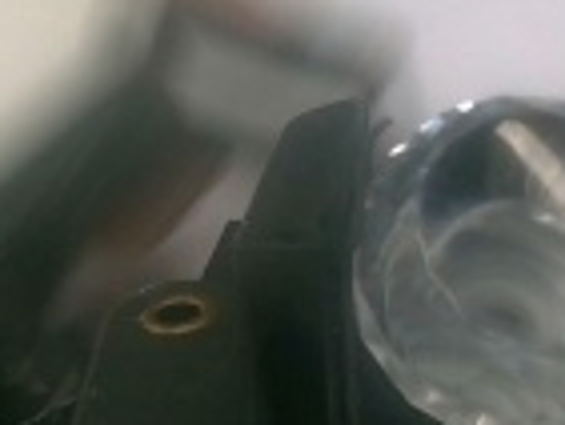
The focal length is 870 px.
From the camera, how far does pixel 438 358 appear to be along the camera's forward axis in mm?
83

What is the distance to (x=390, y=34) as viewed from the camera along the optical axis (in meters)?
0.34

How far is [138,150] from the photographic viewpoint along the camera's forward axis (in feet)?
0.55

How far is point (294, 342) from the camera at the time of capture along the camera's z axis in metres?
0.08

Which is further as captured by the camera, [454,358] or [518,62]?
[518,62]

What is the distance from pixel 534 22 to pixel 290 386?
27.8cm

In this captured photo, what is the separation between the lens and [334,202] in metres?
0.08

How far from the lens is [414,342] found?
0.08 metres

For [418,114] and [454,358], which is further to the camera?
[418,114]

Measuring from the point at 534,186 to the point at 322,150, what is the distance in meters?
0.02

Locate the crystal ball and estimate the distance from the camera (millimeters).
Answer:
(526, 270), 86 millimeters

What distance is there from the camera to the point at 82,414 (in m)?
0.07

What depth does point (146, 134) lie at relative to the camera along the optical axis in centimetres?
16.7

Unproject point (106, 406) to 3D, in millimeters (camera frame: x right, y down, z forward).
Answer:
(-12, 14, 66)

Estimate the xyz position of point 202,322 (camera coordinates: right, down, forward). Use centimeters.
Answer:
(-0.6, 0.9, 7.4)
